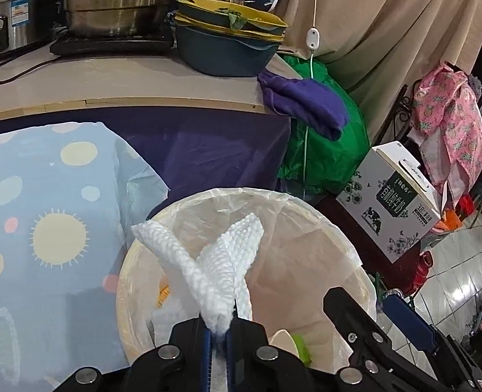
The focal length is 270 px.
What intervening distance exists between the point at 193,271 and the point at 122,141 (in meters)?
0.338

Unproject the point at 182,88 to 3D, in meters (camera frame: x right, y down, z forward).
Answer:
(-0.096, -0.189, 0.437)

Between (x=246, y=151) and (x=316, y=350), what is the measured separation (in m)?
0.498

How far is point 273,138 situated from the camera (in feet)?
2.154

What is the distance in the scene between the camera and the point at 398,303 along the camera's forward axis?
0.563ft

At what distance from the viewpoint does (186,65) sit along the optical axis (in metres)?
0.524

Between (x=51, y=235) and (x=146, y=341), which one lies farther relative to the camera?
(x=51, y=235)

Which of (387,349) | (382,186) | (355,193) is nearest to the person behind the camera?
(387,349)

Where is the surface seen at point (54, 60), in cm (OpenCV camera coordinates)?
(-40.4, -32.5, 44.3)

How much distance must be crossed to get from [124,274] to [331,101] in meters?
0.487

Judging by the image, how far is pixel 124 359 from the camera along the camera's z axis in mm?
176

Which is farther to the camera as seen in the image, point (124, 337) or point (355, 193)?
point (355, 193)

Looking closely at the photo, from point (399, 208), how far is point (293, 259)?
483 mm

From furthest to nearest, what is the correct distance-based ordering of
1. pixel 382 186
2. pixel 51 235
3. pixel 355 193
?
pixel 355 193
pixel 382 186
pixel 51 235

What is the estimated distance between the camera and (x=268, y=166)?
2.360 ft

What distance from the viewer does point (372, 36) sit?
764 millimetres

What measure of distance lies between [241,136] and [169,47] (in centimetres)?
26.8

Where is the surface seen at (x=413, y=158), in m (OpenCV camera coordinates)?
(0.525, -0.128, 0.693)

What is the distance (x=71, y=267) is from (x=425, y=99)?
44.77 inches

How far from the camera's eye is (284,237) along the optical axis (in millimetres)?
326

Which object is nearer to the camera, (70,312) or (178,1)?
(70,312)

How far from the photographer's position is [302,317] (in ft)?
1.085

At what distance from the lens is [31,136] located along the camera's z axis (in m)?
0.310
